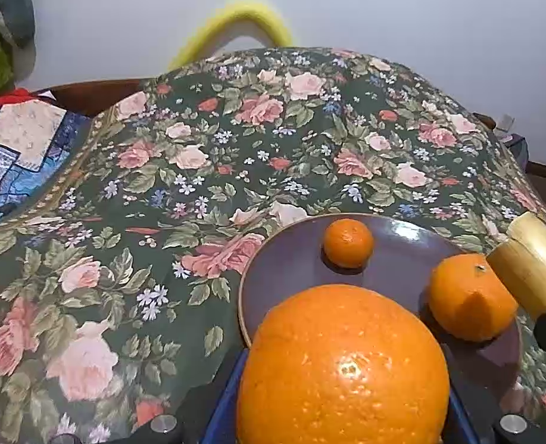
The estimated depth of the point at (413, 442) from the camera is 0.063 m.
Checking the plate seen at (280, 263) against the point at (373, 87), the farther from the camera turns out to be the point at (373, 87).
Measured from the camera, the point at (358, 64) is 0.543 m away.
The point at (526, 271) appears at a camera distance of 0.122 m.
